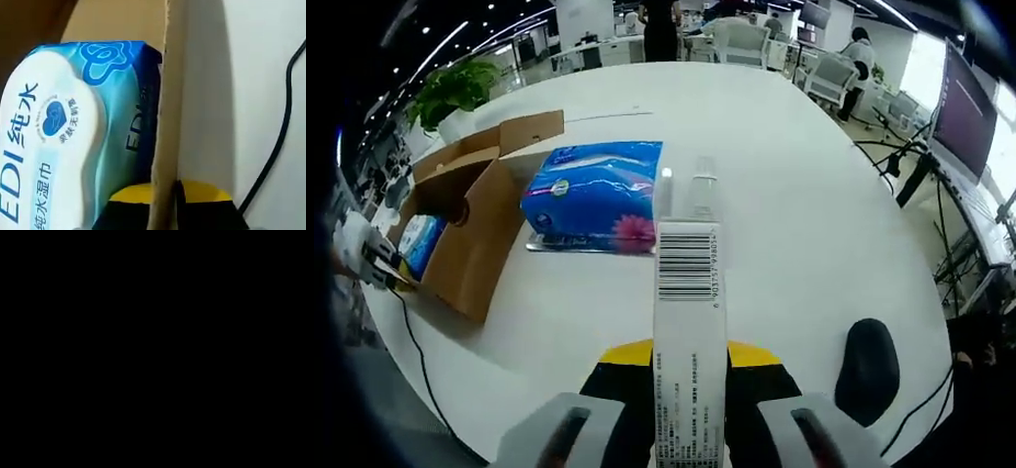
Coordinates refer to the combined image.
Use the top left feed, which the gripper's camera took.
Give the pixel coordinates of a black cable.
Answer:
(289, 76)

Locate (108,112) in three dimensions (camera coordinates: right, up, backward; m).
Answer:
(-0.020, 0.001, -0.089)

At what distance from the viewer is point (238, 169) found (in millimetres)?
119

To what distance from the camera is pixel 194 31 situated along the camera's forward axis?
0.510 ft

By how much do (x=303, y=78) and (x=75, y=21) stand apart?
0.216 metres

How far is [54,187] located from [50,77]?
52mm

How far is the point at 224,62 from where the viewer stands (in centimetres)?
14.2

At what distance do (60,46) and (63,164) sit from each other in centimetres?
7.4

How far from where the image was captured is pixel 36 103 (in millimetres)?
90

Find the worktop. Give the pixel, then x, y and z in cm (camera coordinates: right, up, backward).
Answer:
(234,28), at (6.6, 6.9, -14.9)

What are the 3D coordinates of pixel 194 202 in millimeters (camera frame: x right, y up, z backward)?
(17, -38, -82)

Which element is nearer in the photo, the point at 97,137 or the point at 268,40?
the point at 97,137

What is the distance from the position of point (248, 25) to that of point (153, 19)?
8.3 centimetres

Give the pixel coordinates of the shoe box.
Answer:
[172, 49]

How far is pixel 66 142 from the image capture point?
8.1cm

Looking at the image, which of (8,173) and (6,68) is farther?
(6,68)

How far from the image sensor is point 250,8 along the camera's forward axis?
5.99 inches

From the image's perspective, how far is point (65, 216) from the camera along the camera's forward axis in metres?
0.073

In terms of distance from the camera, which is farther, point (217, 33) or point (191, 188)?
point (217, 33)

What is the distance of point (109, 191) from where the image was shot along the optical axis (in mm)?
85

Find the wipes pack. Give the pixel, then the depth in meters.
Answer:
(53, 146), 0.082 meters
